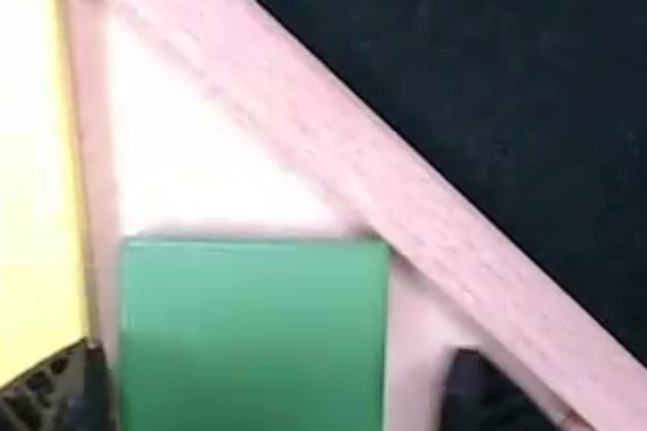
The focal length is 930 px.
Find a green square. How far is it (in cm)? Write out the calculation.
Position in the image: (251, 370)
Opposite edges: (120, 366), (383, 371)
Apparent span = sqrt((383 - 120)**2 + (371 - 366)**2) = 263 px
Actual span ~ 3.6 cm
Depth = focal length * actual span / apparent span = 930 * 3.6 / 263 = 12.7 cm
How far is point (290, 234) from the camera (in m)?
0.132
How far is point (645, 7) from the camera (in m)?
0.120
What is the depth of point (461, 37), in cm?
12.2
